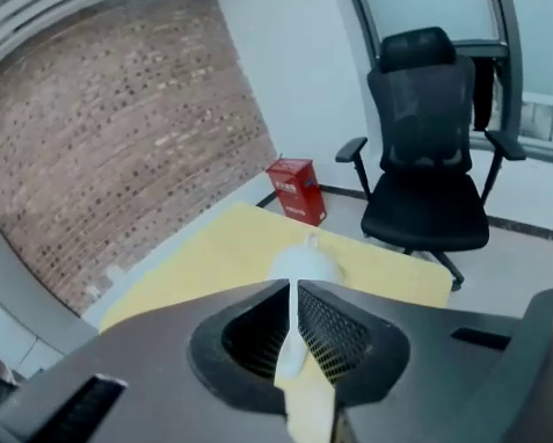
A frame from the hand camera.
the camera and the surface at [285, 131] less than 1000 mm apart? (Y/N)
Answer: N
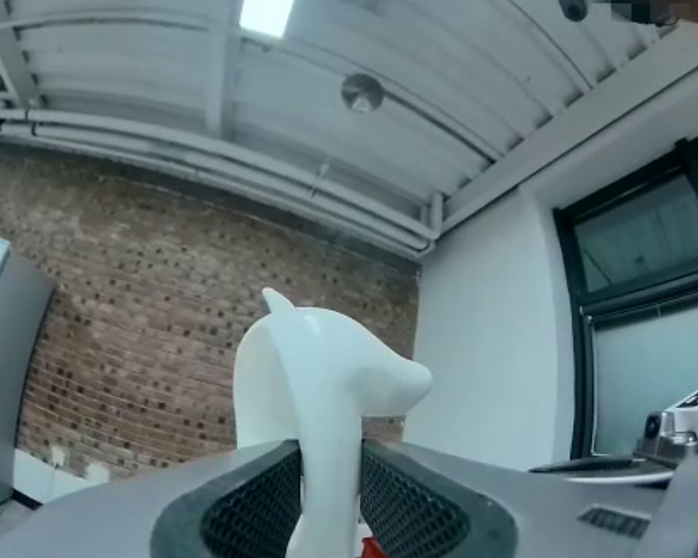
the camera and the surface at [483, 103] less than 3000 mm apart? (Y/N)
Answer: Y
